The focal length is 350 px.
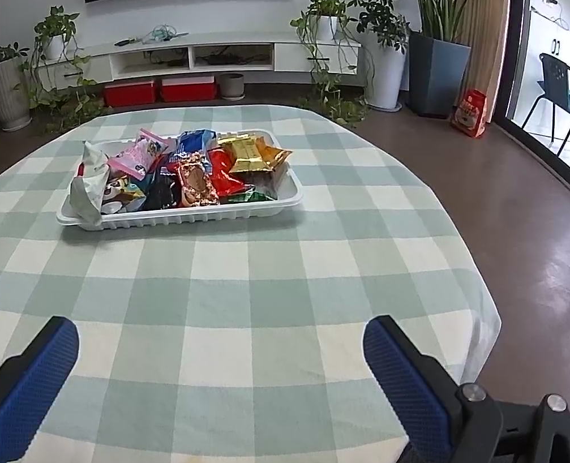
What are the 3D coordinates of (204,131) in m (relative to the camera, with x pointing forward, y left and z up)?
(0.445, 0.106, 0.136)

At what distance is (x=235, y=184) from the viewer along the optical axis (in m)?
0.381

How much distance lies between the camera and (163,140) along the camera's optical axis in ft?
1.350

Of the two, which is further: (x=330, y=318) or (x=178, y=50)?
(x=178, y=50)

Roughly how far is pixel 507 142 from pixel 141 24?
262.2 cm

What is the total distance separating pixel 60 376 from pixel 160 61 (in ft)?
7.416

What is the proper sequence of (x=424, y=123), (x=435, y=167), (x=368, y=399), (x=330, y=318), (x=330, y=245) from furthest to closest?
1. (x=424, y=123)
2. (x=435, y=167)
3. (x=330, y=245)
4. (x=330, y=318)
5. (x=368, y=399)

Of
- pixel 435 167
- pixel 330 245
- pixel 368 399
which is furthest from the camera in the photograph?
pixel 435 167

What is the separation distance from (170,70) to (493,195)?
1.942m

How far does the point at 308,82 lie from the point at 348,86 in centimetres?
27.8

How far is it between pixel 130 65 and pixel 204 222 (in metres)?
2.055

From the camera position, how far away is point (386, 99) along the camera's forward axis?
2.040m

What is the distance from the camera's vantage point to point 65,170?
44.5cm

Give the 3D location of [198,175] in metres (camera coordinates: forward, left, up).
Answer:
(0.367, 0.093, 0.061)

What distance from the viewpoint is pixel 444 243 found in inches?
14.64

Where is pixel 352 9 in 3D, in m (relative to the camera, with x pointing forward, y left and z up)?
(1.901, -0.503, 1.417)

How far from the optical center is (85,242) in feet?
1.082

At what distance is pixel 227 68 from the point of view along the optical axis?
190.8cm

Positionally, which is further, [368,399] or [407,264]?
[407,264]

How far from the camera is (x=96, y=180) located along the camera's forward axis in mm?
320

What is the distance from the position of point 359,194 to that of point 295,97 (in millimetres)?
1825

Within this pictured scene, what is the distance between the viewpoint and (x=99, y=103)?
6.061 feet
